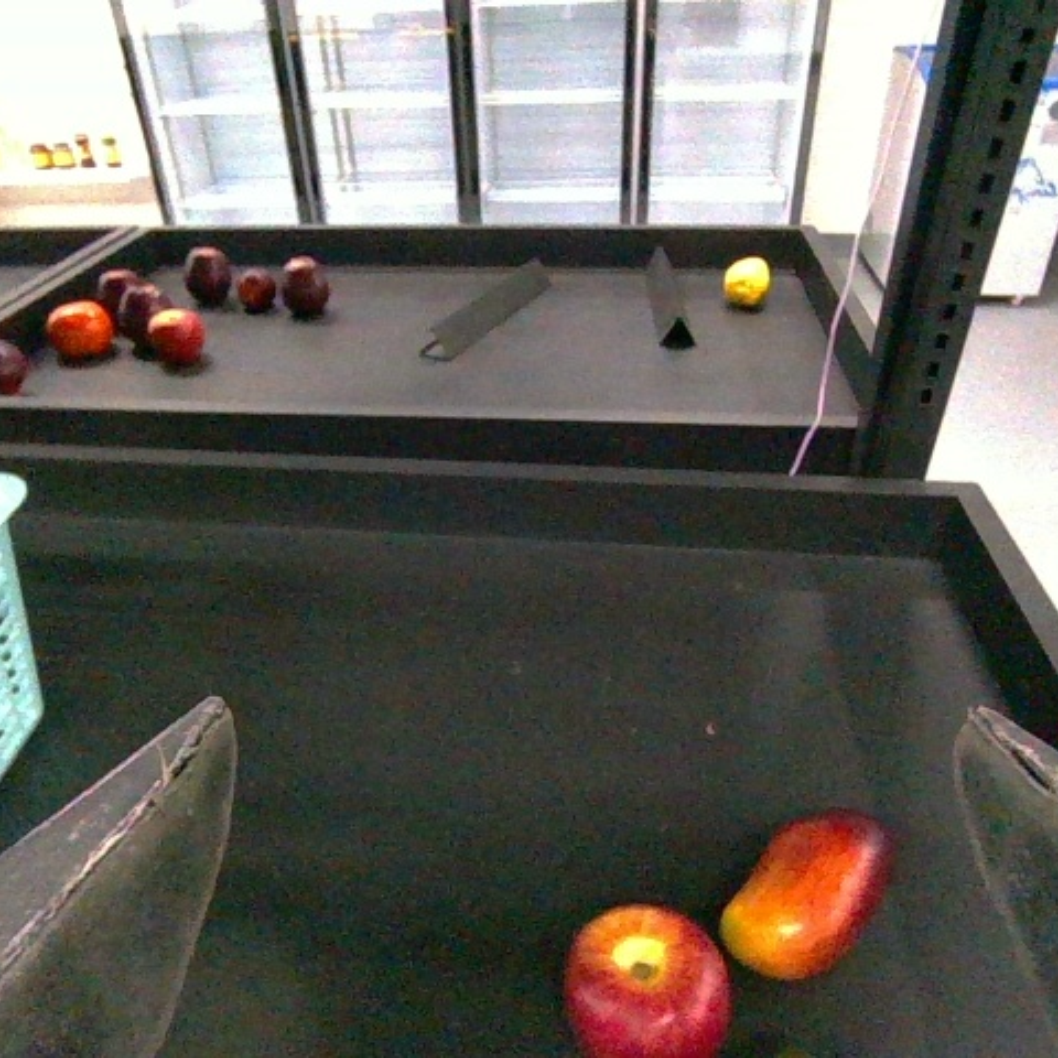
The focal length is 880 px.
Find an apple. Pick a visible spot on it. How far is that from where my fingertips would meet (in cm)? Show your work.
Where the fingertips would meet: at (591, 736), depth ≈ 10.0 cm
Apple: at (646, 975), depth ≈ 41.5 cm
Ahead = object depth - fingertip depth = 41.5 - 10.0 = 31.5 cm
Right of the fingertips ≈ 5.1 cm
Down from the fingertips ≈ 18.5 cm
Distance = √(ahead² + right² + down²) = √(31.5² + 5.1² + 18.5²) = 36.9 cm
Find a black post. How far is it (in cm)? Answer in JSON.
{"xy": [995, 42], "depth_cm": 59.1}
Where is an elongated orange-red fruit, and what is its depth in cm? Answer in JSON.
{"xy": [814, 891], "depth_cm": 46.2}
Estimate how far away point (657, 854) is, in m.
0.545
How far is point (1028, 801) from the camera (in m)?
0.087
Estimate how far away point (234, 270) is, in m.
1.563
